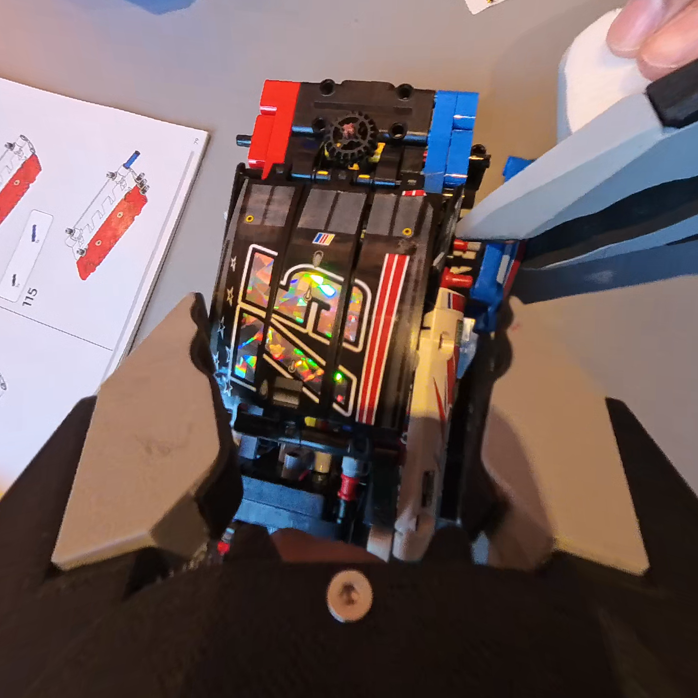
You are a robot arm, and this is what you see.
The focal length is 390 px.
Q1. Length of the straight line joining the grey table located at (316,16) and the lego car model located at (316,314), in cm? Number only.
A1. 19.3

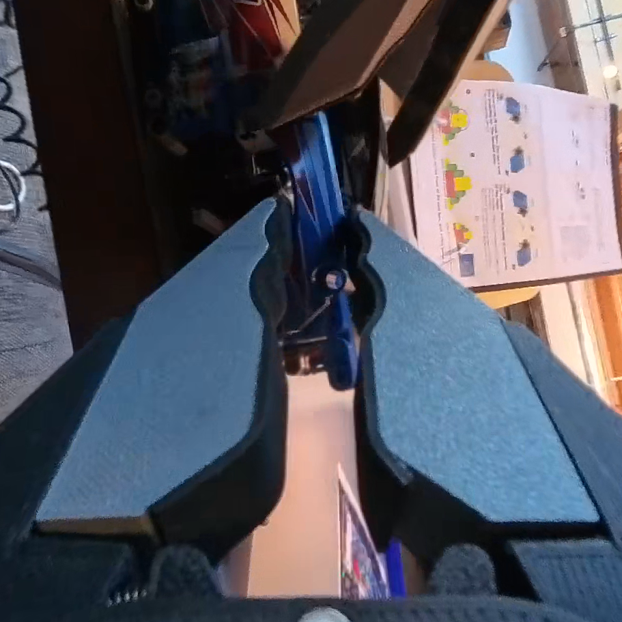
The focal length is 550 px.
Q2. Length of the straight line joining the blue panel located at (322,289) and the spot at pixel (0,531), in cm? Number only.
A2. 9.2

